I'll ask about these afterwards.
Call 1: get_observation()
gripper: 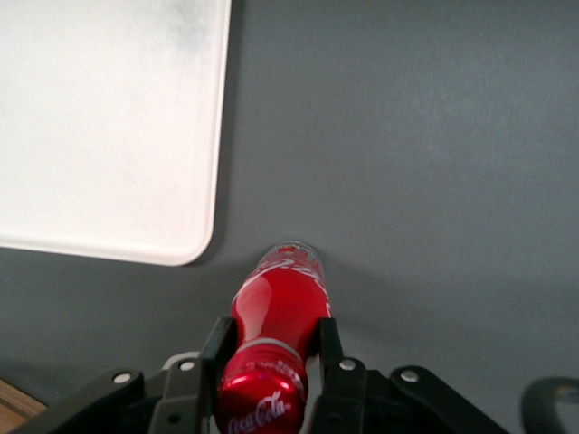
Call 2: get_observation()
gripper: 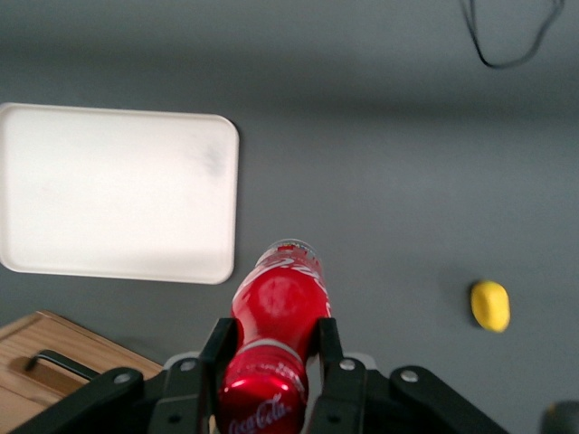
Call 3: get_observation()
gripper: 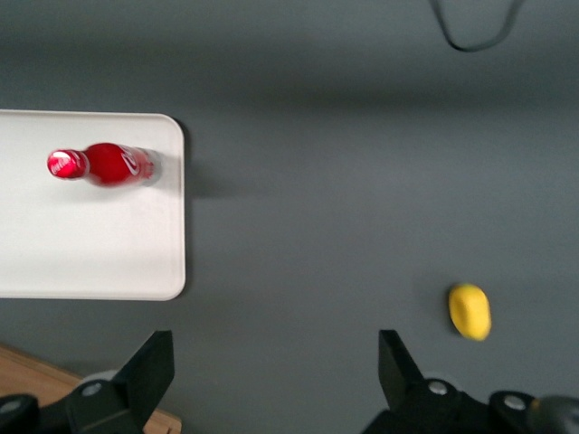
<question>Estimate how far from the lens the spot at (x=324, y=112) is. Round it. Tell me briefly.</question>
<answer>About 51 centimetres from the camera.</answer>
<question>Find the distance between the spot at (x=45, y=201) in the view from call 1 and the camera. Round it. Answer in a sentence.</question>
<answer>That's 29 centimetres.</answer>
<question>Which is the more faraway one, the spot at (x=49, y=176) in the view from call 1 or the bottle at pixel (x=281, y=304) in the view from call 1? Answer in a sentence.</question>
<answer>The farther one is the spot at (x=49, y=176) in the view from call 1.</answer>
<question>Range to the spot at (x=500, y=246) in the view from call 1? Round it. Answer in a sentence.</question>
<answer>The spot at (x=500, y=246) in the view from call 1 sits about 28 centimetres away.</answer>
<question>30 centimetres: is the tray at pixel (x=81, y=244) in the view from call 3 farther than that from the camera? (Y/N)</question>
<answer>Y</answer>
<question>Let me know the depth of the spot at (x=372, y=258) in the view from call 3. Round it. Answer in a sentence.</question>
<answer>I'd estimate 53 centimetres.</answer>
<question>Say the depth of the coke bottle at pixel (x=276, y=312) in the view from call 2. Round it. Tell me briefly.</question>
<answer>15 centimetres, roughly.</answer>
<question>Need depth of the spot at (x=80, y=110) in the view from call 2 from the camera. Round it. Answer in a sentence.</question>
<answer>It's roughly 54 centimetres from the lens.</answer>
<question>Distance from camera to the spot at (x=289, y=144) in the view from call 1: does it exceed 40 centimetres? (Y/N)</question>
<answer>N</answer>
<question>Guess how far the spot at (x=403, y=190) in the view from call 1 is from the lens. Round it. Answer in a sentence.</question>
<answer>It's about 28 centimetres away.</answer>
